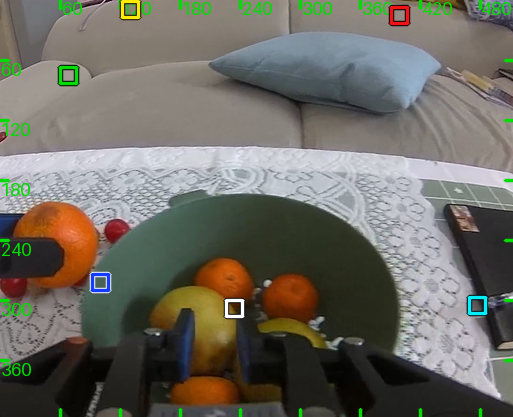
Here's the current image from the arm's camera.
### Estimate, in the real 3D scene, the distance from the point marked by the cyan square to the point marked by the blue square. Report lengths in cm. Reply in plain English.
distance from the point marked by the cyan square to the point marked by the blue square is roughly 33.1cm

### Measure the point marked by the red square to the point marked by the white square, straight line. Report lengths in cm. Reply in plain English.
The real-world distance between the point marked by the red square and the point marked by the white square is approximately 121.0cm.

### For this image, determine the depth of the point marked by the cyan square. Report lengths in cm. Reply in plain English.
The camera sees the point marked by the cyan square at a depth of 27.9cm.

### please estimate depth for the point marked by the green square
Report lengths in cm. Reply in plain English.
In this image, the depth of the point marked by the green square is roughly 104.7cm.

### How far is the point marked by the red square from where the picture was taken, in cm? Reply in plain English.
The point marked by the red square lies at roughly 102.3cm from the camera.

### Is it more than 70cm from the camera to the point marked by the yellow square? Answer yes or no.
yes

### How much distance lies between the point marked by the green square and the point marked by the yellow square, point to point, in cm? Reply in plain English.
The real-world distance between the point marked by the green square and the point marked by the yellow square is approximately 33.9cm.

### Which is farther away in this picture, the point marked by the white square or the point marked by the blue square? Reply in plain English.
As for the point marked by the white square and the point marked by the blue square, the farther away is the point marked by the white square.

